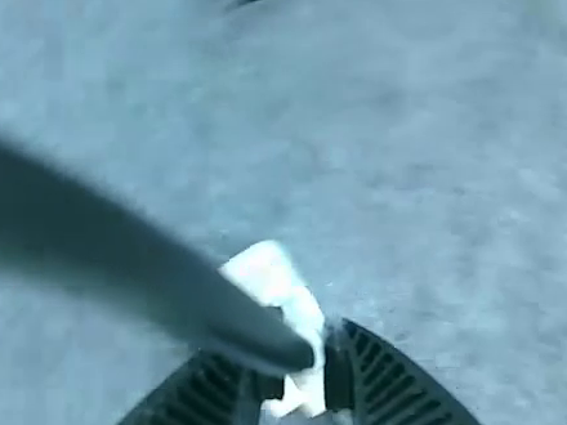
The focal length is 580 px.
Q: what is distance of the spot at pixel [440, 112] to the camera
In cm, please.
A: 19.4cm.
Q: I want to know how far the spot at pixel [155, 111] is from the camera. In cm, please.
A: It's 19.9cm away.
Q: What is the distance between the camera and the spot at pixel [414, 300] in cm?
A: It's about 19.1cm away.
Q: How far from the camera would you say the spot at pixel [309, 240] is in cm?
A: Maybe 19.5cm.
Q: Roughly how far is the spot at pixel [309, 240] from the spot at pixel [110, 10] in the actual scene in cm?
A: Best guess: 10.0cm.
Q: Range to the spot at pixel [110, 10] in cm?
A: 20.1cm.
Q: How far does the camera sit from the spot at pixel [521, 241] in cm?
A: Roughly 19.0cm.
